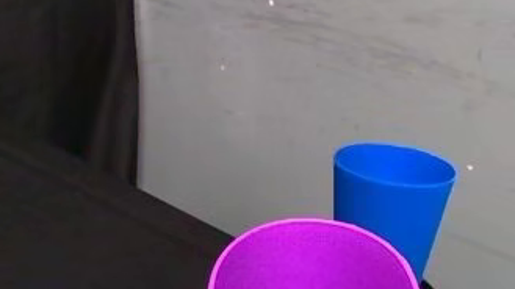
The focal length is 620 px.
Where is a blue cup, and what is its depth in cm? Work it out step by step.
Position in the image: (393, 189)
Edge pixels: (334, 187), (440, 220)
Apparent size = √((440 - 334)² + (220 - 187)²) = 111 px
Physical size ≈ 5.5 cm
Depth = focal length · physical size / apparent size = 620 · 5.5 / 111 = 30.7 cm
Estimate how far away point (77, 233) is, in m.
0.576
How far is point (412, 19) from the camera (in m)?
0.726
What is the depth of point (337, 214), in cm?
32.5
